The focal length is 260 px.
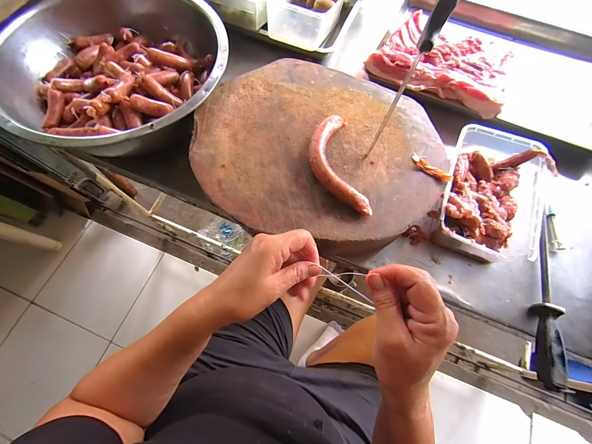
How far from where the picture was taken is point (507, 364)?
0.876 metres

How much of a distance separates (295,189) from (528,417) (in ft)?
4.006

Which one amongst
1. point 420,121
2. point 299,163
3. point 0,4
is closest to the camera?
point 299,163

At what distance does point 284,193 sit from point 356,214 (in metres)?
0.123

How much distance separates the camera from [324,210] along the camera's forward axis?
16.98 inches

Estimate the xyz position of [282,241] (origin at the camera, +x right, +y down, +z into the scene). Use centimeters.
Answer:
(-1.4, 2.0, 26.4)

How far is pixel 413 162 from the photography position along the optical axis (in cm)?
47.4

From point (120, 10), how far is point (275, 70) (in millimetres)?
407

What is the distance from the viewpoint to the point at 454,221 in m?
0.476

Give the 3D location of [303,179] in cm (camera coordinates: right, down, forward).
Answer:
(1.3, -7.4, 45.3)

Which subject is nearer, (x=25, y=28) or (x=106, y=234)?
(x=25, y=28)

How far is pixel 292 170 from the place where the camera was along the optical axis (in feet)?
1.509

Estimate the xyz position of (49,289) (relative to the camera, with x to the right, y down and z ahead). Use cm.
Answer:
(-109.7, 30.0, 115.9)

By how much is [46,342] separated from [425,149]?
5.348 feet

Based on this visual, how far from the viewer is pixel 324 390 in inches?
18.32

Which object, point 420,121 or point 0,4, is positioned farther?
point 0,4

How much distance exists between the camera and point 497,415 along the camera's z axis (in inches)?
36.93

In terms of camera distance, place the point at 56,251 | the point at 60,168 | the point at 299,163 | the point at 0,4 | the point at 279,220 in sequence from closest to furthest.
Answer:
the point at 279,220 → the point at 299,163 → the point at 0,4 → the point at 60,168 → the point at 56,251

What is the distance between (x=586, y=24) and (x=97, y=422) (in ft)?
4.474

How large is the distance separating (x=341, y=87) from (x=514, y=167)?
37.9 cm

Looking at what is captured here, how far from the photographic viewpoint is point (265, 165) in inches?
18.22

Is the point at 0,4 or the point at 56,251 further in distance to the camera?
the point at 56,251

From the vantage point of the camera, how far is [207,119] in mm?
495
